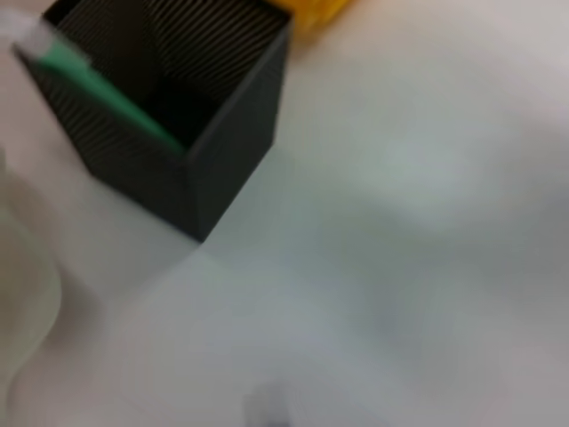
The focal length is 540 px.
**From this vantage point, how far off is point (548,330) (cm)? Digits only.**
29

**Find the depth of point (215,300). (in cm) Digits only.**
28

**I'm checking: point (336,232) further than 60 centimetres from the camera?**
no

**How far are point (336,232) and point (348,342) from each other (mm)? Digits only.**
59

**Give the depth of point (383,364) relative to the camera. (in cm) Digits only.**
27

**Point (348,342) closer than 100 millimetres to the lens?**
no

